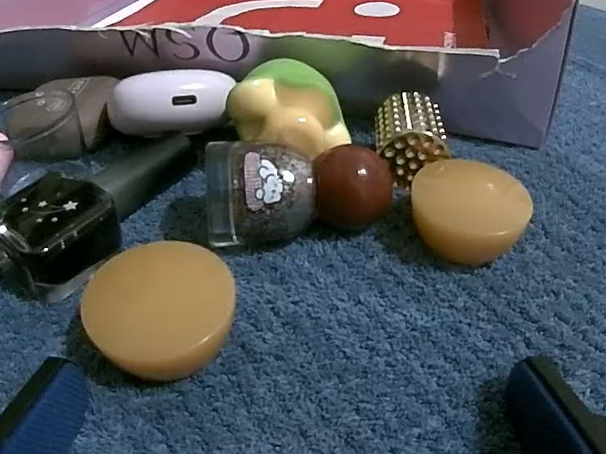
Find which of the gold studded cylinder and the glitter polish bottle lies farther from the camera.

the gold studded cylinder

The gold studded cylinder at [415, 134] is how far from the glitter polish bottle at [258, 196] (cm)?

5.9 cm

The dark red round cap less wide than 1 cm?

no

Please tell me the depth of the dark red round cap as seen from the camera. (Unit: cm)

14.7 cm

